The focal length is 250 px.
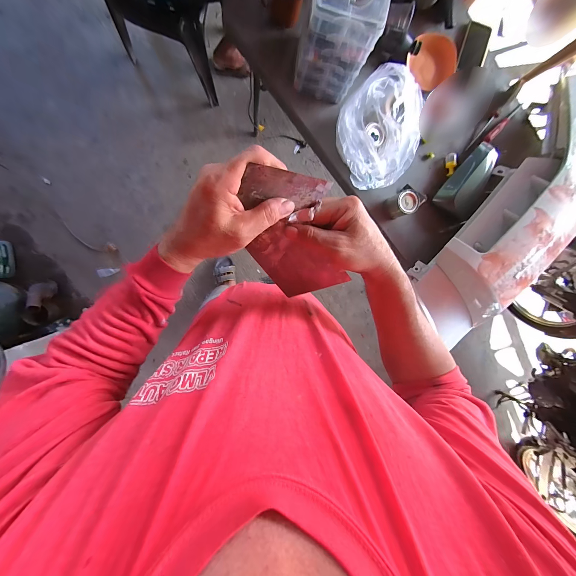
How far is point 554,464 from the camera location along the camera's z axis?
1.438 metres

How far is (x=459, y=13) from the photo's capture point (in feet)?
2.417

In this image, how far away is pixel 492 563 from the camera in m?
0.156

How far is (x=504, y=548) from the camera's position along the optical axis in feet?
0.525

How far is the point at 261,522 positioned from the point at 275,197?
259 millimetres

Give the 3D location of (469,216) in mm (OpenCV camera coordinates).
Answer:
(553, -216, 761)

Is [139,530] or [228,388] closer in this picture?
[139,530]

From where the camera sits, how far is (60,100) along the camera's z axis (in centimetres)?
120.5

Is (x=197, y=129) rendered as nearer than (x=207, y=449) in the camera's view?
No

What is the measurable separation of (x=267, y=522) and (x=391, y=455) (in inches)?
4.23

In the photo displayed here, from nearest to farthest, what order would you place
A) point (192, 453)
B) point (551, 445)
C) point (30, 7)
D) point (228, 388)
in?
point (192, 453) < point (228, 388) < point (30, 7) < point (551, 445)

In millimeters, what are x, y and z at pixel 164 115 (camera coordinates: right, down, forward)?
(-649, -901, 1310)

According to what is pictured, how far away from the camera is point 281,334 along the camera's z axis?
0.997ft

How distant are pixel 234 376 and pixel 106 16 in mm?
1729

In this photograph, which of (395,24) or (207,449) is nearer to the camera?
(207,449)

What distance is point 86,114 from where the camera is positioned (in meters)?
1.221

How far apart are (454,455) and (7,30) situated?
2.138 meters

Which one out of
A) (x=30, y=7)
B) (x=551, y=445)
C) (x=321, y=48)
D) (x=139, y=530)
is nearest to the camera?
(x=139, y=530)

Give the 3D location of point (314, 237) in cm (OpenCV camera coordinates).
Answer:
(3.0, -5.8, 28.5)

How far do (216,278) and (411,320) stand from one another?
113.9cm

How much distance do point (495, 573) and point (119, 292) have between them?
381 millimetres

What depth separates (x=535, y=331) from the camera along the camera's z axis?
1565 millimetres

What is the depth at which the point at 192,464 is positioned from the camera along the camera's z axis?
17.0cm
